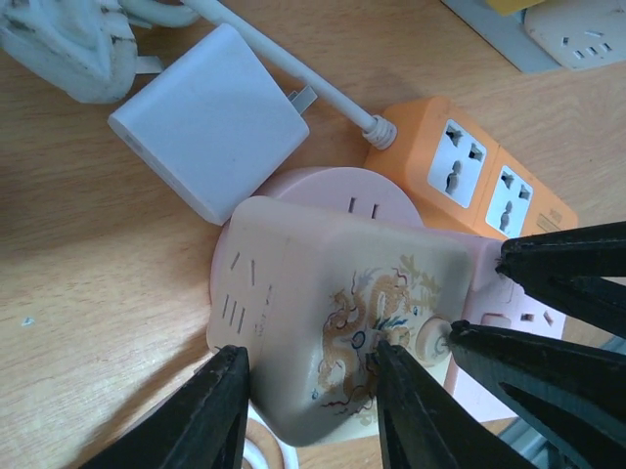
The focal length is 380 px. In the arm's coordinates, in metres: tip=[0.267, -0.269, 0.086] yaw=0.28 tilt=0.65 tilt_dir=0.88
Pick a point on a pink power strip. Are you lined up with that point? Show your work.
Pink power strip: at (364, 195)
Spot straight below the gripper: (312, 367)
Error right in the image ≈ 0.056 m
Error up in the image ≈ 0.041 m
Image right, in the arm's axes = (cos(yaw), sin(yaw)) = (cos(0.28), sin(0.28)) = (0.961, 0.276)
Image up, in the arm's axes = (-sin(yaw), cos(yaw)) = (-0.276, 0.961)
Move = error right × image right + error up × image up = 0.056 × (0.961, 0.276) + 0.041 × (-0.276, 0.961) = (0.042, 0.055) m
Target = tip + move = (0.267, -0.269) + (0.042, 0.055) = (0.309, -0.214) m
Distance to move = √(0.042² + 0.055²) = 0.069 m
Lined up (within 0.02 m)? 0.069 ≥ 0.02, so no
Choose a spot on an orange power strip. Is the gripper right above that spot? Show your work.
Orange power strip: at (469, 176)
Spot straight below the gripper: (312, 367)
Error right in the image ≈ 0.121 m
Error up in the image ≈ 0.052 m
Image right, in the arm's axes = (cos(yaw), sin(yaw)) = (cos(0.28), sin(0.28)) = (0.961, 0.276)
Image up, in the arm's axes = (-sin(yaw), cos(yaw)) = (-0.276, 0.961)
Move = error right × image right + error up × image up = 0.121 × (0.961, 0.276) + 0.052 × (-0.276, 0.961) = (0.102, 0.083) m
Target = tip + move = (0.267, -0.269) + (0.102, 0.083) = (0.369, -0.186) m
Distance to move = √(0.102² + 0.083²) = 0.132 m
Lined up (within 0.02 m)? 0.132 ≥ 0.02, so no
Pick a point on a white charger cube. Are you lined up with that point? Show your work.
White charger cube: at (210, 121)
Spot straight below the gripper: (312, 367)
Error right in the image ≈ -0.009 m
Error up in the image ≈ 0.066 m
Image right, in the arm's axes = (cos(yaw), sin(yaw)) = (cos(0.28), sin(0.28)) = (0.961, 0.276)
Image up, in the arm's axes = (-sin(yaw), cos(yaw)) = (-0.276, 0.961)
Move = error right × image right + error up × image up = -0.009 × (0.961, 0.276) + 0.066 × (-0.276, 0.961) = (-0.027, 0.061) m
Target = tip + move = (0.267, -0.269) + (-0.027, 0.061) = (0.240, -0.208) m
Distance to move = √((-0.027)² + 0.061²) = 0.067 m
Lined up (within 0.02 m)? 0.067 ≥ 0.02, so no
